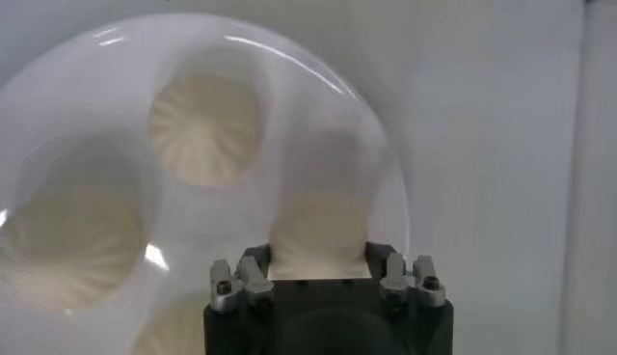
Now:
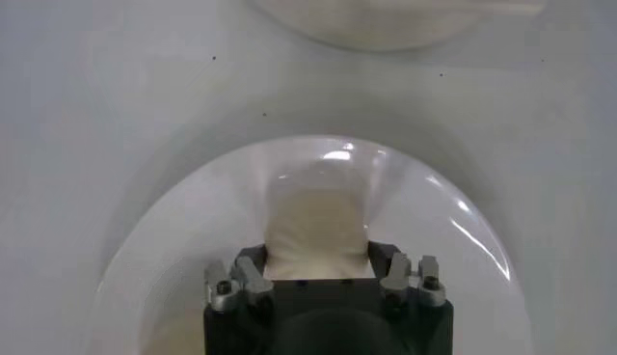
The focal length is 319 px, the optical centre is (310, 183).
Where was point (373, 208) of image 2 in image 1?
[273, 103]
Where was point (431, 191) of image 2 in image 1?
[330, 89]
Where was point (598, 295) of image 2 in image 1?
[482, 208]
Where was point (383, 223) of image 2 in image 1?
[283, 119]
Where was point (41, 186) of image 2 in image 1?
out of view
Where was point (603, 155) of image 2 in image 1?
[499, 81]
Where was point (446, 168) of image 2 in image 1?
[352, 75]
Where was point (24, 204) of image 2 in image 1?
out of view
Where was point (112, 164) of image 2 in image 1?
out of view
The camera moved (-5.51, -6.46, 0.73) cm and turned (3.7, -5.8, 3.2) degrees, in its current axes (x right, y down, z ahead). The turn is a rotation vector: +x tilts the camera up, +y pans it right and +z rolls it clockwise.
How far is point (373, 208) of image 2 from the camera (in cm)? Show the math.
In image 1: (273, 103)
Lens distortion: small
With the camera's turn undone = (273, 103) rotated by (-3.7, 5.8, -3.2) degrees = (302, 126)
Disparity in y = 126 - 208 = -82 px
Pixels from centre = 126 - 183 = -57 px
Depth = (focal length * move down - pixels from centre * move ahead) / disparity = (319 * (-6.46) - (-57) * 0.73) / (-82) = (-2060.74 - (-41.61)) / (-82) = -2019.13 / (-82) = 24.6 cm
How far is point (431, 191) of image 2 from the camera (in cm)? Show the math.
In image 1: (330, 89)
Lens distortion: small
With the camera's turn undone = (330, 89) rotated by (-3.7, 5.8, -3.2) degrees = (357, 108)
Disparity in y = 108 - 191 = -83 px
Pixels from centre = 108 - 183 = -75 px
Depth = (focal length * move down - pixels from centre * move ahead) / disparity = (319 * (-6.46) - (-75) * 0.73) / (-83) = (-2060.74 - (-54.75)) / (-83) = -2005.99 / (-83) = 24.2 cm
